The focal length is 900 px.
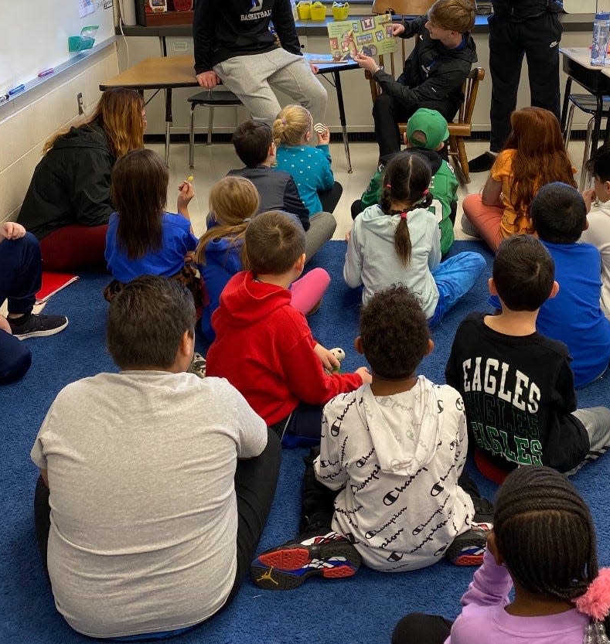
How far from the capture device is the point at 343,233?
4472 millimetres

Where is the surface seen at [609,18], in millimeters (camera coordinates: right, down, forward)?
(1703, -1696, 4883)

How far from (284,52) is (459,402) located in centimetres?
350

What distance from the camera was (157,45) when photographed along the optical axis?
5.92 meters

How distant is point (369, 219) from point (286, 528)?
1289 millimetres

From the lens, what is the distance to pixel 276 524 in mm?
2388

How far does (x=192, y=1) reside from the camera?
233 inches

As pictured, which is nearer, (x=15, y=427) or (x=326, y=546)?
(x=326, y=546)

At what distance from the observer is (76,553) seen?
1.87m

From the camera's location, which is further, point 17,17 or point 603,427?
point 17,17

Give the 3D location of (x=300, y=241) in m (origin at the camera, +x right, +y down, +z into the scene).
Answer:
(-0.01, -0.23, 2.56)

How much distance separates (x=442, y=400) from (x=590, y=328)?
39.1 inches

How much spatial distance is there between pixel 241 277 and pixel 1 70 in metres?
2.20

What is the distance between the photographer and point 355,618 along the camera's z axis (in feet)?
6.79

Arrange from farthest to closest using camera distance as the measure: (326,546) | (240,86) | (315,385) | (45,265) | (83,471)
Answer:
(240,86) > (45,265) > (315,385) > (326,546) > (83,471)

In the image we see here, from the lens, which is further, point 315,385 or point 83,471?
point 315,385

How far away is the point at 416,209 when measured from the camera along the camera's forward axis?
3292 mm

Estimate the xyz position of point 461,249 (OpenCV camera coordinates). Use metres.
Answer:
(0.73, -0.34, 4.18)

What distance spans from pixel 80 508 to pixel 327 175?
251cm

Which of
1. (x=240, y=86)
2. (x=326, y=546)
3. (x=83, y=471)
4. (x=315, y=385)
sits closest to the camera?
(x=83, y=471)

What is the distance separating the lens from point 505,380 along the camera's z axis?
7.36 ft

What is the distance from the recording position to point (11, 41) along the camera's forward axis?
4.26 metres

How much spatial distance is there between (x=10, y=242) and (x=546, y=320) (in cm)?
197
